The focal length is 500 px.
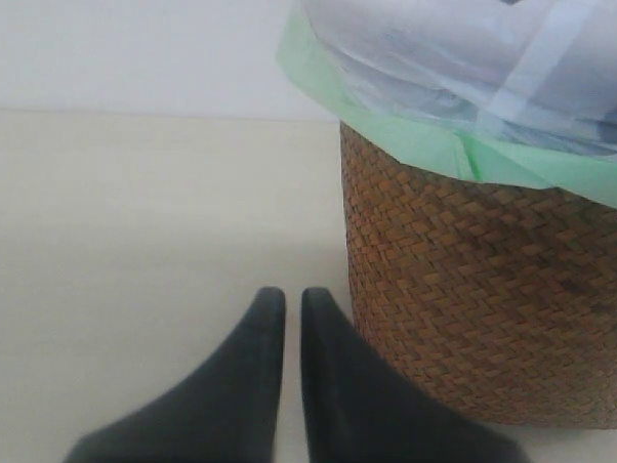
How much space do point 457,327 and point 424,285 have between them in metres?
0.026

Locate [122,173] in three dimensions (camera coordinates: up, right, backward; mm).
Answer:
(61, -196, -528)

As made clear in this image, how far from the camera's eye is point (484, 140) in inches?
7.01

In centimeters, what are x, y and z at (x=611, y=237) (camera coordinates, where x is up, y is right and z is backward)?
(-0.2, 11.5, -19.6)

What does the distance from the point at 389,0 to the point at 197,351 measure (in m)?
0.257

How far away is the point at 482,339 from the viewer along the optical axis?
0.252 metres

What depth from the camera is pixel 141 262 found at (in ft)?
1.360

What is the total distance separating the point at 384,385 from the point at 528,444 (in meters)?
0.267

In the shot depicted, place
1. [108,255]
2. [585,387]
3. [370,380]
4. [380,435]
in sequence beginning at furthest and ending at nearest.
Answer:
[108,255] > [585,387] > [370,380] > [380,435]

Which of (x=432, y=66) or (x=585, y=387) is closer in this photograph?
(x=432, y=66)

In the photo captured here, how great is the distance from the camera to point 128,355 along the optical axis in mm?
340

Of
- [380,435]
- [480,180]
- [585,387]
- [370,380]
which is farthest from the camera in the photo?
[585,387]

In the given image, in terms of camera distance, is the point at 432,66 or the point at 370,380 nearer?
the point at 370,380

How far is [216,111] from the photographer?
636 mm

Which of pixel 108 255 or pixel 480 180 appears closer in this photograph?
pixel 480 180

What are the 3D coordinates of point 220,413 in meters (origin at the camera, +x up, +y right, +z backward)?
(-0.023, -0.011, -0.065)

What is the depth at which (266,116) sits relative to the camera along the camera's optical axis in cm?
64.2

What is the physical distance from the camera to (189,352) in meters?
0.345

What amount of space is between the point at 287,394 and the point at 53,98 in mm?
509

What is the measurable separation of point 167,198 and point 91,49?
23.6 cm

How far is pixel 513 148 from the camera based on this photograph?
173mm

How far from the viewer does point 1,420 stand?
29.5cm

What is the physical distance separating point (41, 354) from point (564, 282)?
31.1 centimetres
